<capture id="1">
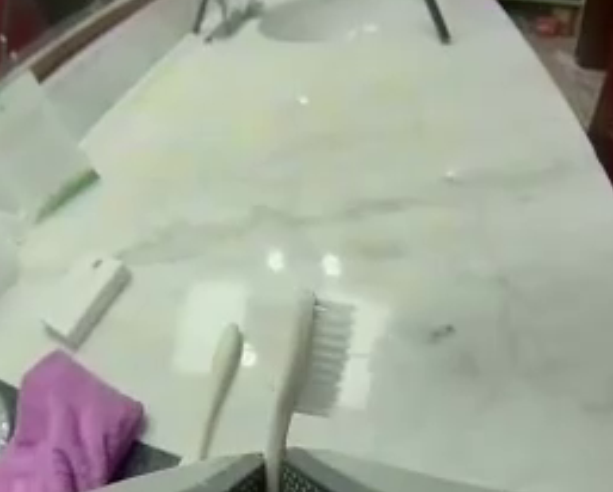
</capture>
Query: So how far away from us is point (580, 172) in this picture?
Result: 259 mm
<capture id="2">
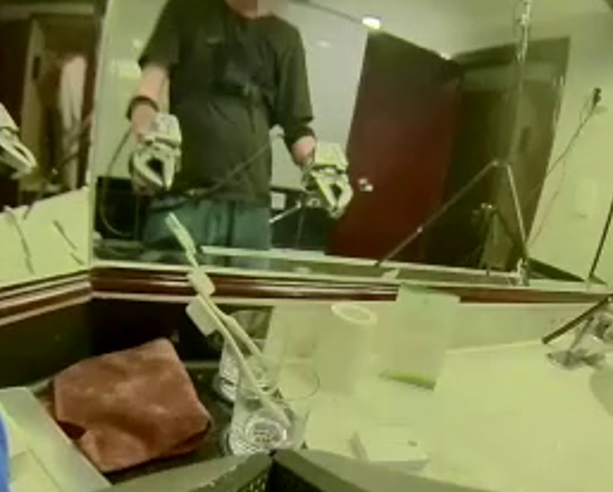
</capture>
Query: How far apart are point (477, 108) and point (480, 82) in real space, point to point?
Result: 166 mm
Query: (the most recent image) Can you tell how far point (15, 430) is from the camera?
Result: 210 mm
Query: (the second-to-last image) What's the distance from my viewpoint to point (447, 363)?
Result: 184 mm
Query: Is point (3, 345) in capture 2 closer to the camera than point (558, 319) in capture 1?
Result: No
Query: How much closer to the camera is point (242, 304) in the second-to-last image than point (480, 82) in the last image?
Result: 1799 mm
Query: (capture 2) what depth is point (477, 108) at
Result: 2051 mm
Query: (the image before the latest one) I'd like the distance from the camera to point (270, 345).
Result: 208 mm
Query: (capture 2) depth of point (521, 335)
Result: 762 mm
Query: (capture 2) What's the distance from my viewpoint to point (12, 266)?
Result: 283 mm
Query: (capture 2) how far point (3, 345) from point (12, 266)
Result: 83 mm
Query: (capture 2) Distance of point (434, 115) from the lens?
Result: 2114 mm
